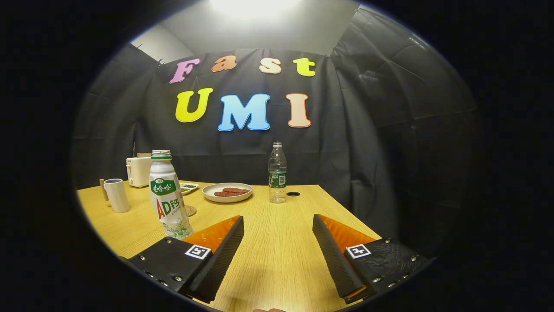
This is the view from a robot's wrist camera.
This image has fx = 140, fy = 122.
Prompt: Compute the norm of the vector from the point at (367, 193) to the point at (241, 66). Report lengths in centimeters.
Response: Around 129.2 centimetres

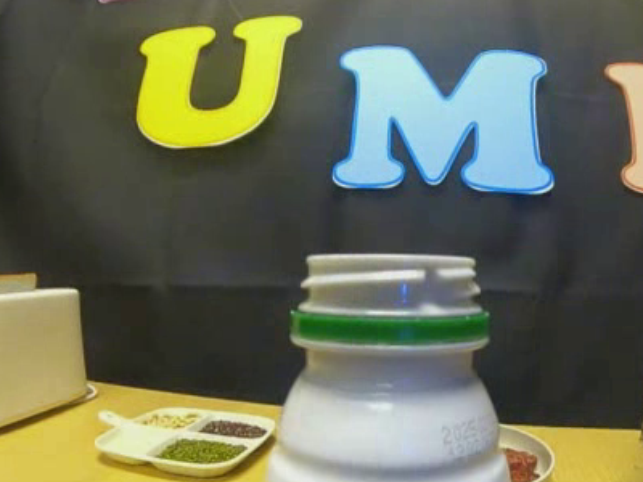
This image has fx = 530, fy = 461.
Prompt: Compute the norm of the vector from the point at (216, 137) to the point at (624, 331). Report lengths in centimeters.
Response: Around 71.4 centimetres

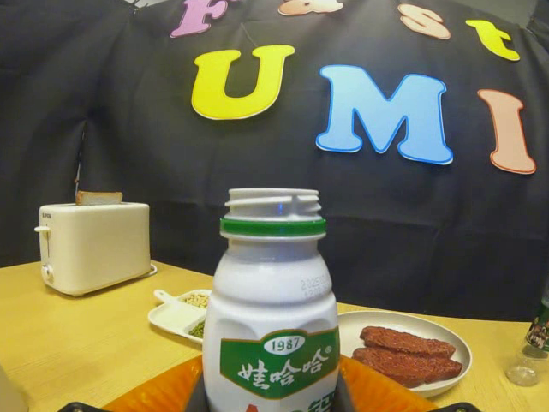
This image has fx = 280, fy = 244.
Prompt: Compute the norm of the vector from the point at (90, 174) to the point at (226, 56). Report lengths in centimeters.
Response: Around 60.8 centimetres

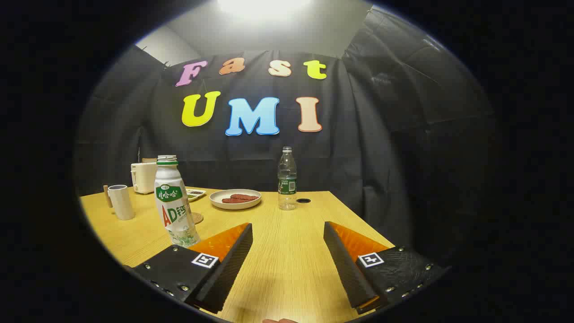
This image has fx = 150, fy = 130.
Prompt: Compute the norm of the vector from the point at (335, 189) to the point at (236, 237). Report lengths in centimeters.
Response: Around 77.0 centimetres

